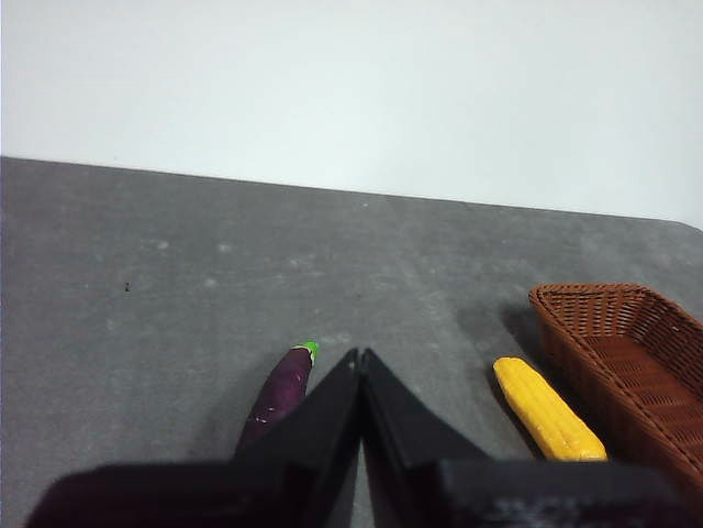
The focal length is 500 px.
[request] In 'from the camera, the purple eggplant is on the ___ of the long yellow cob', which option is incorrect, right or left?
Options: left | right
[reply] right
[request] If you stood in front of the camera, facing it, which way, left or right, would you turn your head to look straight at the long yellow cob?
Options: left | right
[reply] left
